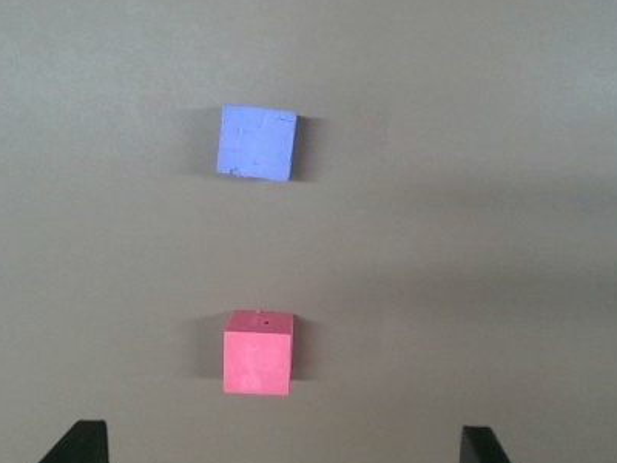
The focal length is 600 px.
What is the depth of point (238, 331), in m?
0.54
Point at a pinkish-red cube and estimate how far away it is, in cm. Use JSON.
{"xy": [258, 335], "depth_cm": 53.6}
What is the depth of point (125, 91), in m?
0.55
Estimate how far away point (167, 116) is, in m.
0.56
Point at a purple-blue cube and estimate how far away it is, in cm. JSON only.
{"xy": [258, 135], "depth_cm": 50.3}
